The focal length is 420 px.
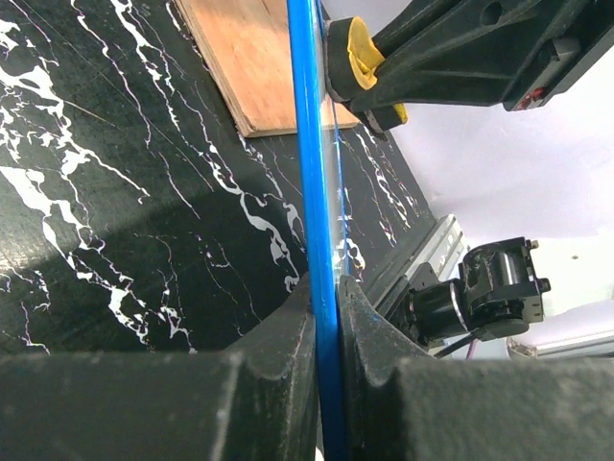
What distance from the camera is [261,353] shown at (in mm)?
78

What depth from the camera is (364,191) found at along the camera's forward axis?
0.52 metres

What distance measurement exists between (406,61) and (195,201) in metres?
0.18

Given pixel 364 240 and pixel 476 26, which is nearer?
pixel 476 26

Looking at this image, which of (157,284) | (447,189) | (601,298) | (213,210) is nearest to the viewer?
(157,284)

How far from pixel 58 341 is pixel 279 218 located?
0.20m

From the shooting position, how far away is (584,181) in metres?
0.59

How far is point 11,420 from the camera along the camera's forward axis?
0.03 metres

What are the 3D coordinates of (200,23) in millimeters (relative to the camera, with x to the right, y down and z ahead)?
(-93, -182, 371)

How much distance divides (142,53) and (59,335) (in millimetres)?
218

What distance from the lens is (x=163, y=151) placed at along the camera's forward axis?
30.4 centimetres

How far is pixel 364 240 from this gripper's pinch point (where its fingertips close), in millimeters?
326

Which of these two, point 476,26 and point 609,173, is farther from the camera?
point 609,173

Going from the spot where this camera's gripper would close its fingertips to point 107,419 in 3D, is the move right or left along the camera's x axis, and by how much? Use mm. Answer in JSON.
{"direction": "left", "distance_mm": 23}

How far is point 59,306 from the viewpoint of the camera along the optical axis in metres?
0.22

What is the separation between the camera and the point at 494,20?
0.521ft

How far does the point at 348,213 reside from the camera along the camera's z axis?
467mm

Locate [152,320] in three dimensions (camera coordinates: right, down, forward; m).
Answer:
(-0.091, 0.053, 0.251)

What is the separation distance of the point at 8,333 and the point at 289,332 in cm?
17.2

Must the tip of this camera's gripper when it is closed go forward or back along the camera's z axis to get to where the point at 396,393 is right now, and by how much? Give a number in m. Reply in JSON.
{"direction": "back", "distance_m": 0.116}

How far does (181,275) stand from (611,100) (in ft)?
2.00

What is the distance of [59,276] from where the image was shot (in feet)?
0.73

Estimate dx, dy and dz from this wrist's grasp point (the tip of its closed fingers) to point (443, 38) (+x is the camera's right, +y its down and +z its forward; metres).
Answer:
(0.050, -0.101, 0.024)

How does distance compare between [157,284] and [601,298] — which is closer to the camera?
[157,284]

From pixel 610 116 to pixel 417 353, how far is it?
0.65 meters

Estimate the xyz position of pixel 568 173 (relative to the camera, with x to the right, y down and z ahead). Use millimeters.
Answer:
(397, -87, 601)

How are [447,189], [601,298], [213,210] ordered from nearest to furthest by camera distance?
[213,210]
[601,298]
[447,189]
